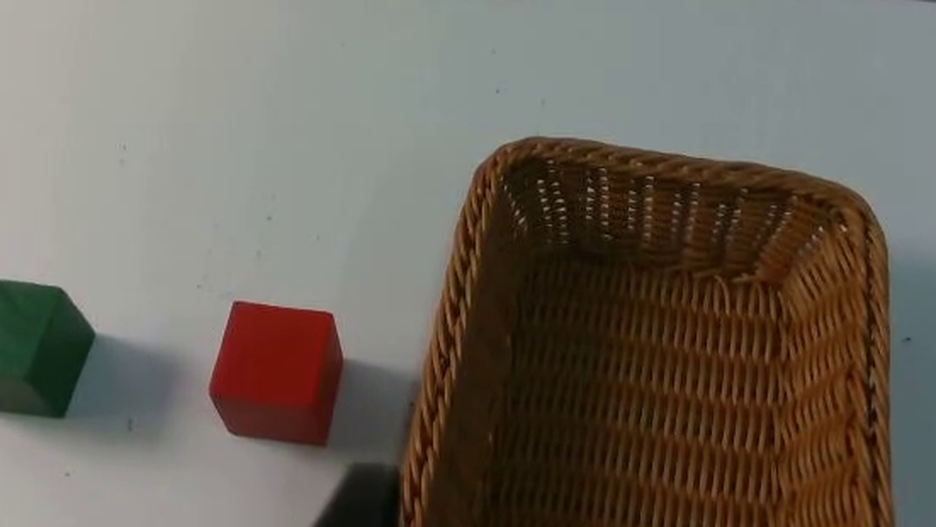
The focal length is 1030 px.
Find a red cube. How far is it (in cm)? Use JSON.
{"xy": [276, 371], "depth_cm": 47.6}
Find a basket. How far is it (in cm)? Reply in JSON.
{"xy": [445, 385], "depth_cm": 45.7}
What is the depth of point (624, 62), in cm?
63.5
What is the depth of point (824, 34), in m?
0.639
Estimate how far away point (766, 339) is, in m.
0.526
